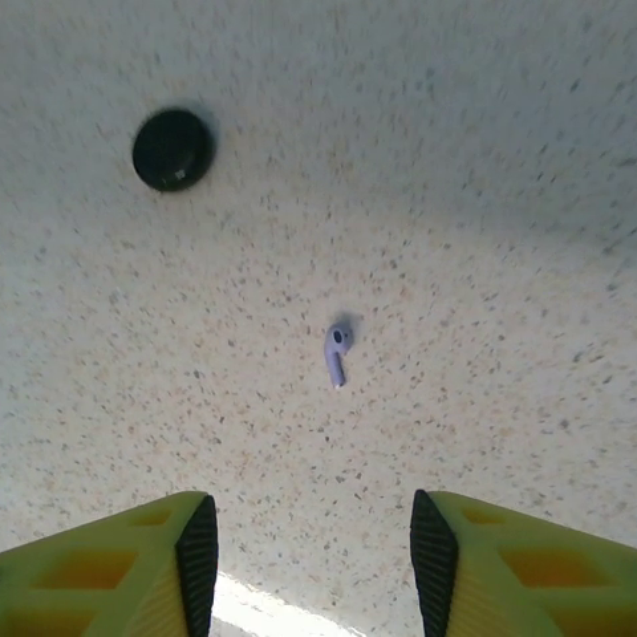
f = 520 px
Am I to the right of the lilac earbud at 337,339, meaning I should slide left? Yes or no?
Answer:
no
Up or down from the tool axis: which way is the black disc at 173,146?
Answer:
up
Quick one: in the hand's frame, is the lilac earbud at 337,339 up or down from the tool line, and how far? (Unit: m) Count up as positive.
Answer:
-0.051
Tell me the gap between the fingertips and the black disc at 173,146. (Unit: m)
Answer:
0.253
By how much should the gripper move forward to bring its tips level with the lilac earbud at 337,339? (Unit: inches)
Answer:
6.5
